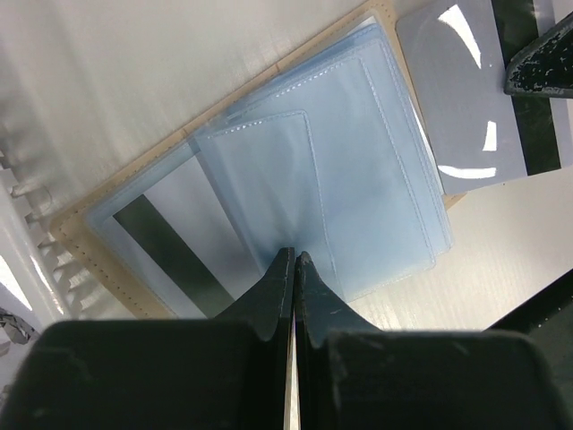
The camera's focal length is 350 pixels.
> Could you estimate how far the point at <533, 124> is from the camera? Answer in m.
~0.154 meters
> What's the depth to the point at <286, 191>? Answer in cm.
~14.4 centimeters
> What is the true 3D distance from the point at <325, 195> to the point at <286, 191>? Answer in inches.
~0.7 inches
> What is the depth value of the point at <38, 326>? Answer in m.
~0.126 meters
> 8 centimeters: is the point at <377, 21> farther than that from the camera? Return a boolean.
True
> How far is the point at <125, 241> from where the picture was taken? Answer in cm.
~13.5 centimeters
